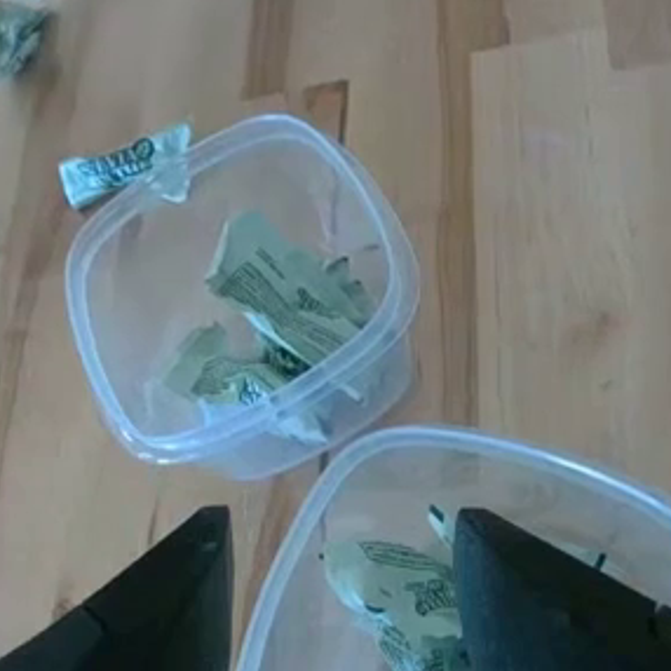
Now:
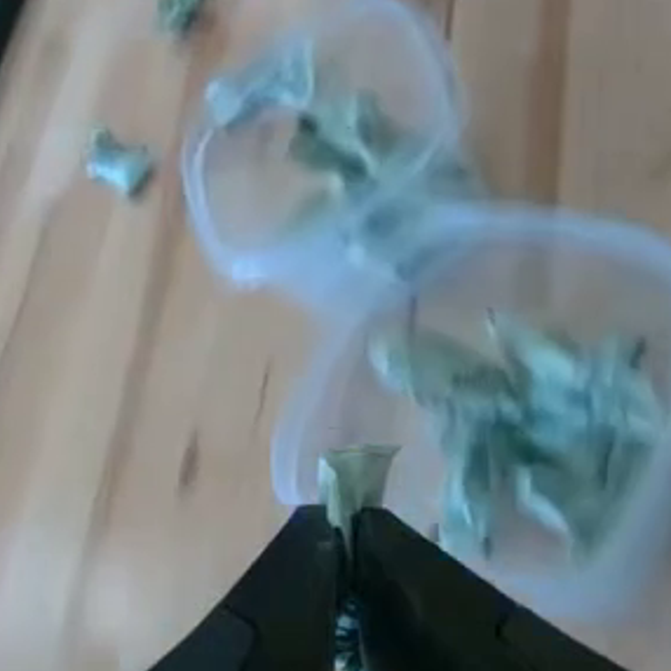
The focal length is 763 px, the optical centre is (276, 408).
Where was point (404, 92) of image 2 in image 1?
[298, 208]
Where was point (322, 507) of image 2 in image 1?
on the gripper
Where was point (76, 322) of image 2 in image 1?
out of view
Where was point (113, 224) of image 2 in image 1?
out of view
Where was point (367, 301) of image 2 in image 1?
[277, 457]
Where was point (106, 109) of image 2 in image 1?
out of view
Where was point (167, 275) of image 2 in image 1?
[15, 385]
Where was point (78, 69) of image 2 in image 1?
out of view
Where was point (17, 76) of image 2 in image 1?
out of view
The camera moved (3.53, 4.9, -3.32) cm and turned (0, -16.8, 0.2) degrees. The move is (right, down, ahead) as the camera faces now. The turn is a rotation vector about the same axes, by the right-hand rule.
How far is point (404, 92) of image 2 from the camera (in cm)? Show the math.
Same point in image 1: (298, 208)
Lens distortion: small
Corrected for the turn = (298, 208) rotated by (0, 16.8, -0.2) degrees = (530, 197)
Shift in x = 530 − 404 = 126 px
Pixels from centre = 530 − 276 = 254 px
Depth = (focal length × move right − pixels from centre × move ahead) / shift = (763 × 3.53 − 254 × (-3.32)) / 126 = (2693.39 − (-843.28)) / 126 = 3536.67 / 126 = 28.1 cm
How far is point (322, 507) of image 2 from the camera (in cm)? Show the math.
Same point in image 1: it moves with the camera, so can't triangulate
Estimated depth ≈ 10.7 cm
